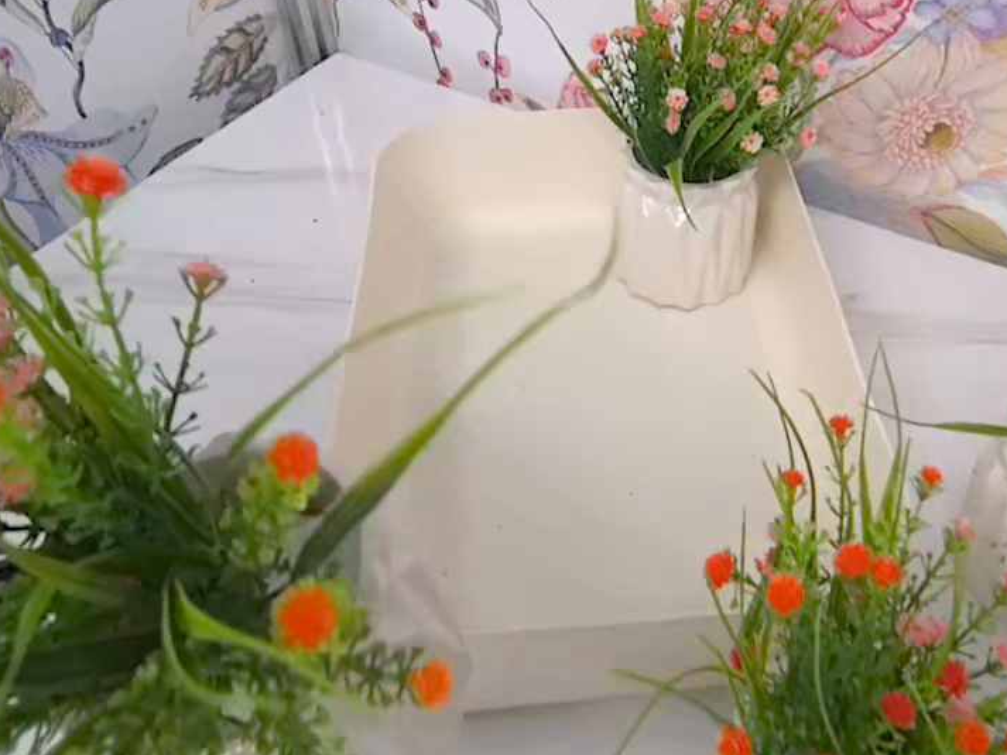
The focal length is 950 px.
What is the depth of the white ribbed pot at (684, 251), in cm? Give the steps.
Physical size ≈ 8.3 cm
Edges: (619, 233), (754, 237)
Size in the image = √((754 − 619)² + (237 − 233)²) = 135 px
Depth = focal length × physical size ÷ size in the image = 950 × 8.3 ÷ 135 = 58.4 cm
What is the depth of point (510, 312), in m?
0.610
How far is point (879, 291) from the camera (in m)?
0.619
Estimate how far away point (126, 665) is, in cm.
16.2
